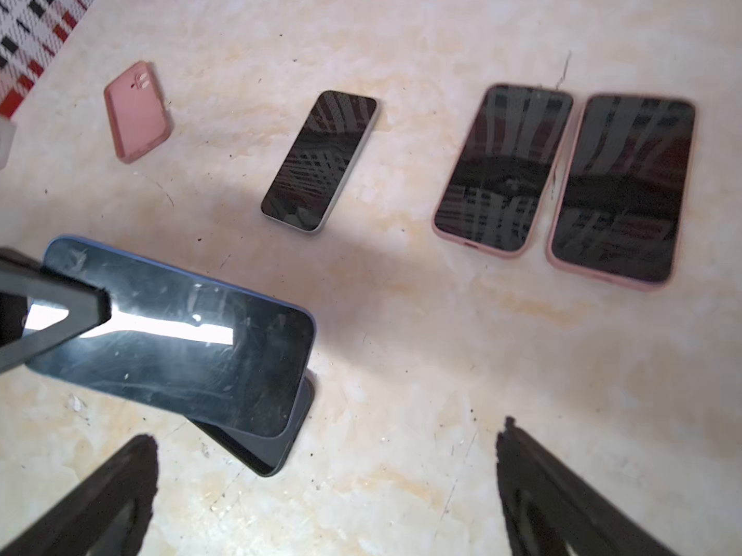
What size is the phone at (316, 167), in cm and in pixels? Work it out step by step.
Physical size: about 14.4 cm
Opposite edges: (287, 224), (353, 95)
Size in pixels = sqrt((353 - 287)^2 + (224 - 95)^2) = 145 px
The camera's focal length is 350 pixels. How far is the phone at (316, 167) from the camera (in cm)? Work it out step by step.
Depth = focal length * physical size / size in pixels = 350 * 14.4 / 145 = 34.8 cm
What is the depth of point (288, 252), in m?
0.326
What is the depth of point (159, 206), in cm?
39.6
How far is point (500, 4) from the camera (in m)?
0.359
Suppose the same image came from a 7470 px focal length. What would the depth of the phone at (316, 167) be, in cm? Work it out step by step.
Depth = focal length * physical size / size in pixels = 7470 * 14.4 / 145 = 741.8 cm
